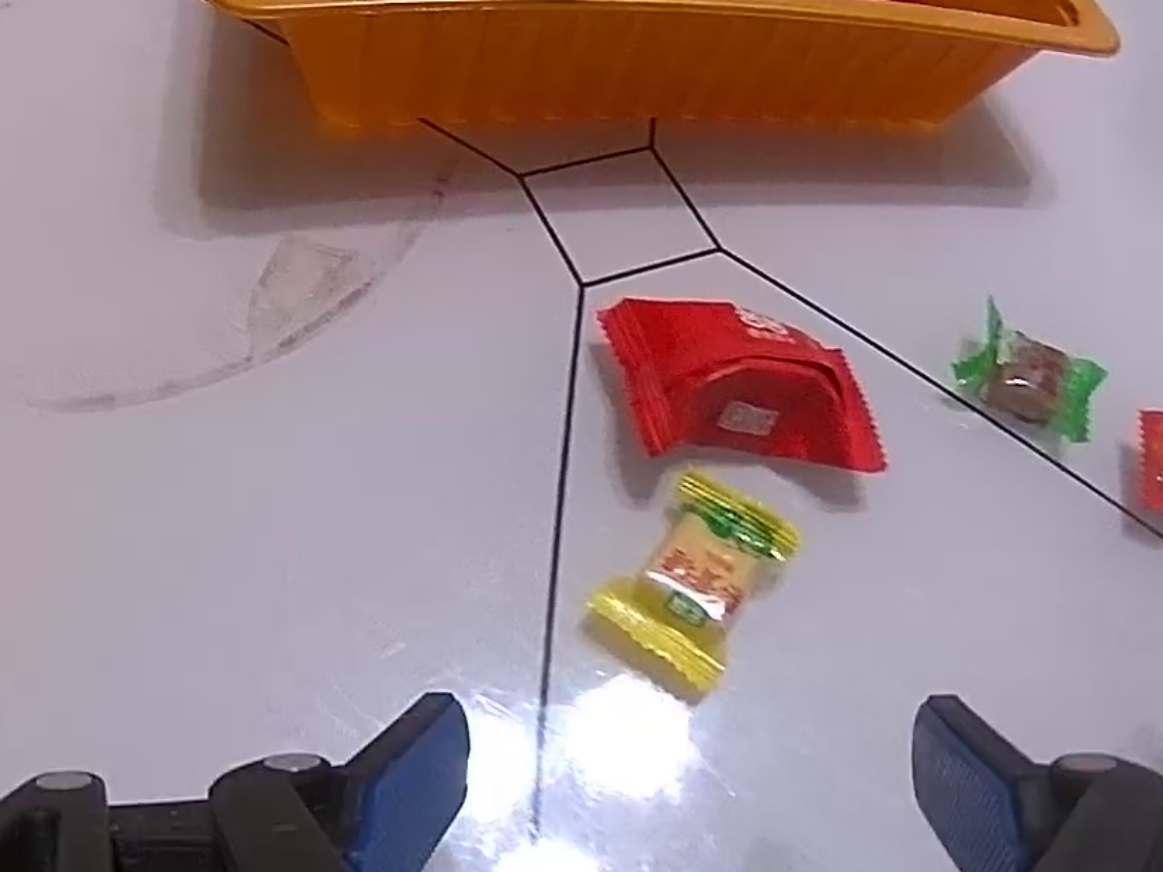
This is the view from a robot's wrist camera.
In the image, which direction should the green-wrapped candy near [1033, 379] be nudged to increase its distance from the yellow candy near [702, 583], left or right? right
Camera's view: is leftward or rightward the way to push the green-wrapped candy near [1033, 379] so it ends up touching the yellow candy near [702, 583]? leftward
